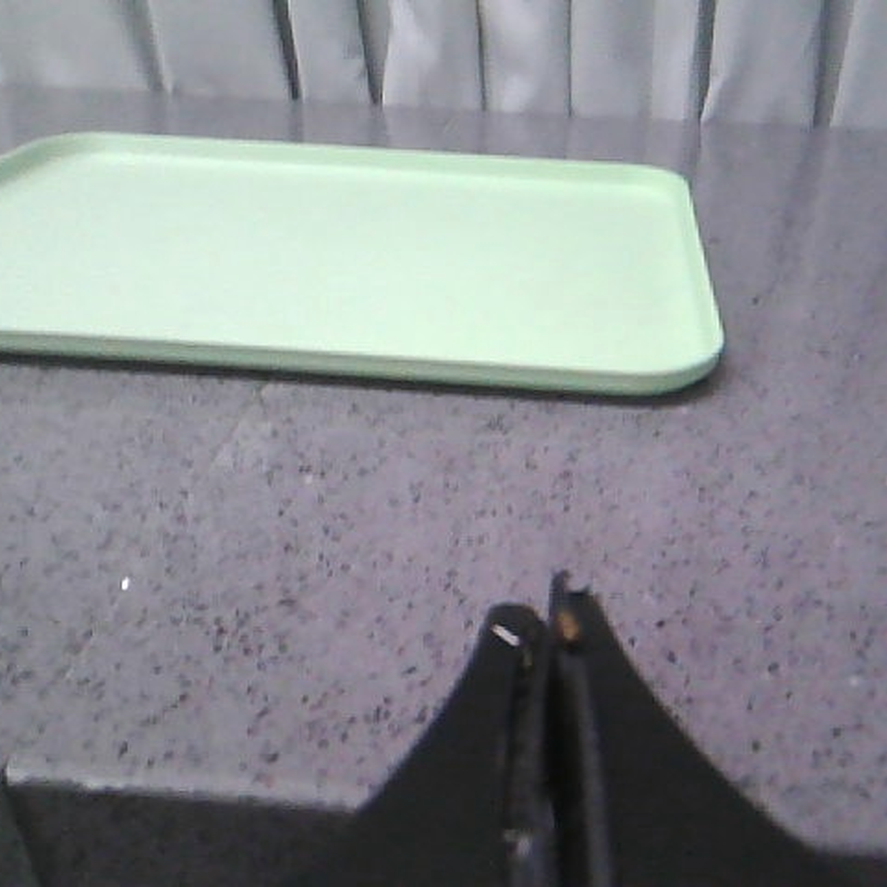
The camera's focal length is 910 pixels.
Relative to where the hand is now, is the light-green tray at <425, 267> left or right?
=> left
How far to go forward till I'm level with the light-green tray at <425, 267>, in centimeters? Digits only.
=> 31.7
